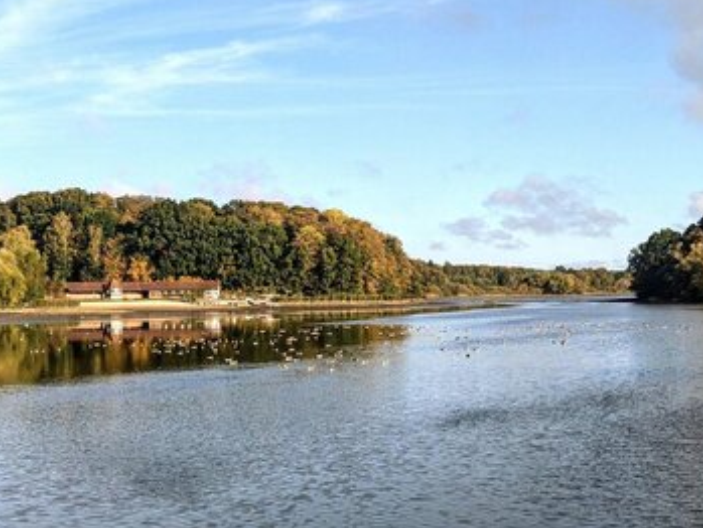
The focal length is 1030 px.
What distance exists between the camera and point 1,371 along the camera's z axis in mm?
48731

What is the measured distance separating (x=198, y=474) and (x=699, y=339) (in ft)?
171

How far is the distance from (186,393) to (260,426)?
969cm

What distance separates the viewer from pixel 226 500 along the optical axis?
1896 cm

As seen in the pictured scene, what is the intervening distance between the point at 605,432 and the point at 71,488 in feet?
46.1

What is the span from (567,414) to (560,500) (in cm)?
1278

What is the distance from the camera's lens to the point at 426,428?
28569mm

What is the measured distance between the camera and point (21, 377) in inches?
1794

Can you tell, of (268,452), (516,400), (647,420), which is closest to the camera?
(268,452)

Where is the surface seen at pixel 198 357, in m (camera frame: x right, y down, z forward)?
(-8.63, 5.28, 57.49)

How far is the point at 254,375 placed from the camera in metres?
45.6

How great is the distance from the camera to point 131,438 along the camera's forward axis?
1069 inches

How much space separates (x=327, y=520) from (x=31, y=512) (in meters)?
5.39

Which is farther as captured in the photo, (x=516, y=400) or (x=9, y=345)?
(x=9, y=345)

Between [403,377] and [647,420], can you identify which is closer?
[647,420]

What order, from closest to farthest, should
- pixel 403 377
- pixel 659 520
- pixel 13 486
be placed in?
pixel 659 520, pixel 13 486, pixel 403 377

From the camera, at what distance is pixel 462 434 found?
88.7ft

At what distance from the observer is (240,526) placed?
55.5 feet

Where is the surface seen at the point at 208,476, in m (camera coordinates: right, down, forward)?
(-3.01, 4.48, 21.41)

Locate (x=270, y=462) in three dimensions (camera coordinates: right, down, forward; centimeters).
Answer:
(-183, 450, 2314)

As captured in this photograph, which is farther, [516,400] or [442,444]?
[516,400]

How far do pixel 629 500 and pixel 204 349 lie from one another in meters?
48.3

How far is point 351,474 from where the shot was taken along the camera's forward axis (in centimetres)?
2154
